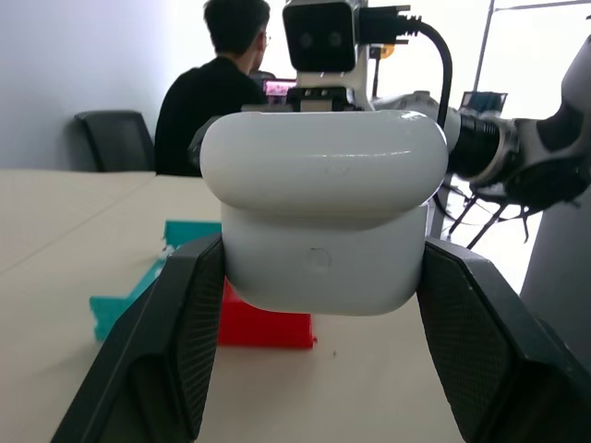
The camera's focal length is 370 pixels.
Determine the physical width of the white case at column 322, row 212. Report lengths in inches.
1.9 inches

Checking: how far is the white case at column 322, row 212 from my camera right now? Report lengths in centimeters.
8.1 centimeters

